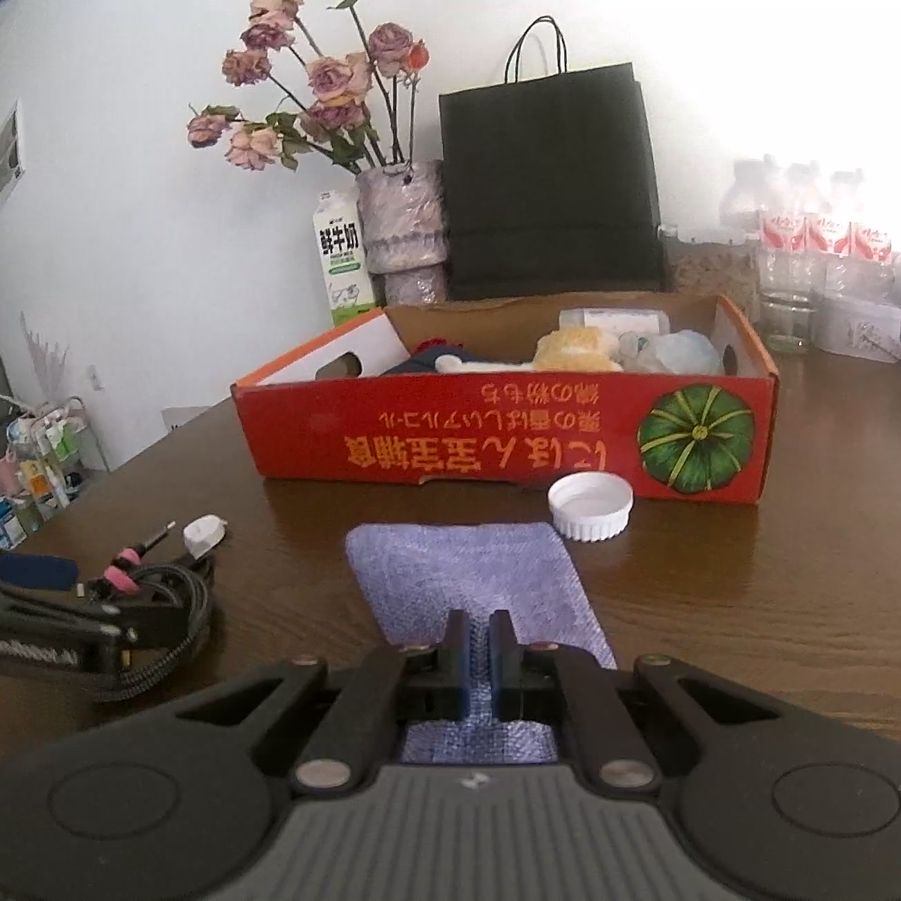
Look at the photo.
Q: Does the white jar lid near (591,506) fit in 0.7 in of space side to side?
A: Nope
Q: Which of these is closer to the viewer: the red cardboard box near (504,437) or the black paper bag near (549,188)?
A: The red cardboard box
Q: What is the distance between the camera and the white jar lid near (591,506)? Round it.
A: Roughly 0.24 m
